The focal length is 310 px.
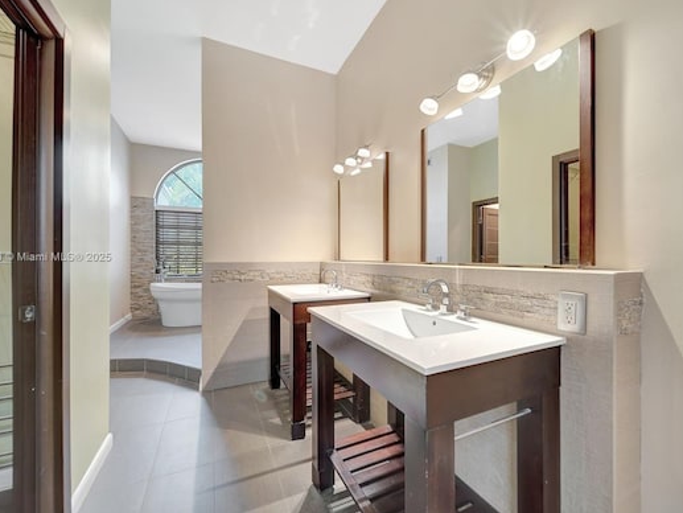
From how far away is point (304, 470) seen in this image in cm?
159

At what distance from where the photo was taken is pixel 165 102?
3657 millimetres

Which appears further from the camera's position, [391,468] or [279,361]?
[279,361]

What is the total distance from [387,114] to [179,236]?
4.50m

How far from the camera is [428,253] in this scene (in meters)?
1.67

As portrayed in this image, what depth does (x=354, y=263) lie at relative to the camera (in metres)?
2.34

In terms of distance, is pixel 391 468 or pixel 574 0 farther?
pixel 391 468

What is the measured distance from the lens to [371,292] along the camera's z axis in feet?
6.79

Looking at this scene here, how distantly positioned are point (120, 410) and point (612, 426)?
2765 mm

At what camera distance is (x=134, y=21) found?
2394 millimetres

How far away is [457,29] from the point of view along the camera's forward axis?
146 centimetres

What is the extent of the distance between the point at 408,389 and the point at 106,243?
69.8 inches

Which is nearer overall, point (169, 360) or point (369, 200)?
point (369, 200)

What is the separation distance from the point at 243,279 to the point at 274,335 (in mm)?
535

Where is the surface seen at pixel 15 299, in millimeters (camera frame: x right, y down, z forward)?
(-1167, 156, 1223)

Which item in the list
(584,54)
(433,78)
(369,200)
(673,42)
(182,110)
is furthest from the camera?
(182,110)

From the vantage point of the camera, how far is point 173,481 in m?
1.54

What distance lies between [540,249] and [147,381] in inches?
123

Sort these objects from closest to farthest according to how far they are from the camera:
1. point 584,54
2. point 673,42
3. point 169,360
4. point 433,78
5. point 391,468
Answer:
1. point 673,42
2. point 584,54
3. point 391,468
4. point 433,78
5. point 169,360

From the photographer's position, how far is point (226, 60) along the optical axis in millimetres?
2641

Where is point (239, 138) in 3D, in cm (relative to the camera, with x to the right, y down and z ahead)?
(-83, -98, 267)

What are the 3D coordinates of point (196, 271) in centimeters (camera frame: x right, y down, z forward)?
(-238, 26, 540)

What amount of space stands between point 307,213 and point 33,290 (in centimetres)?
190
